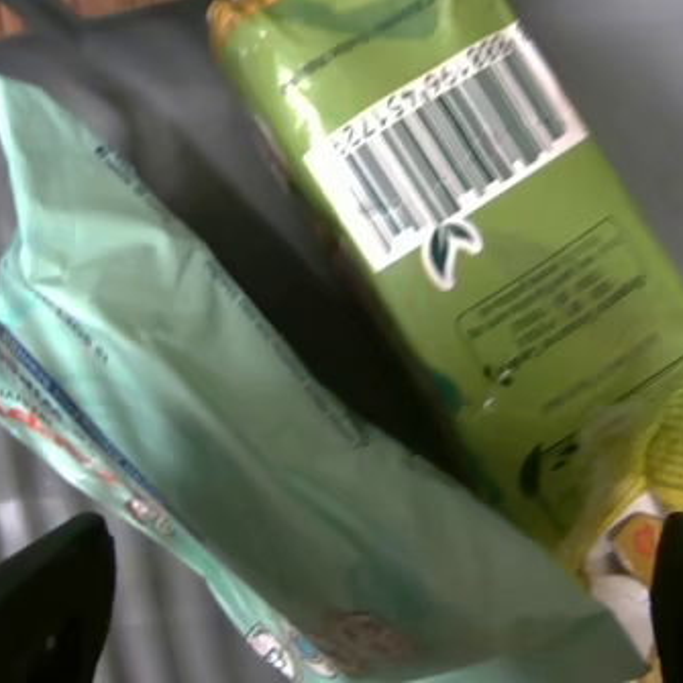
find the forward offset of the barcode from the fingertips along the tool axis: 1.8 centimetres.
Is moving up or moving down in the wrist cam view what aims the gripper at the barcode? Up.
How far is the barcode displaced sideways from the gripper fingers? Right by 0.9 centimetres.
